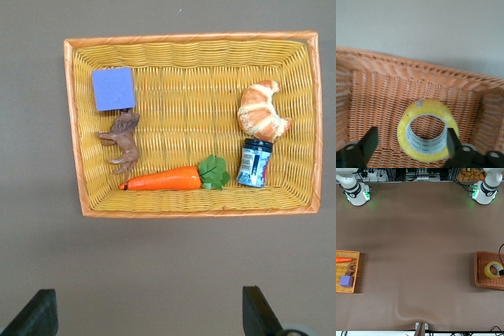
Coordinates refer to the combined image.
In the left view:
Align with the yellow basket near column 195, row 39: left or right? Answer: right
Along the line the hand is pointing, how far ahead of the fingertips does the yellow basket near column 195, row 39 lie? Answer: approximately 13.4 in
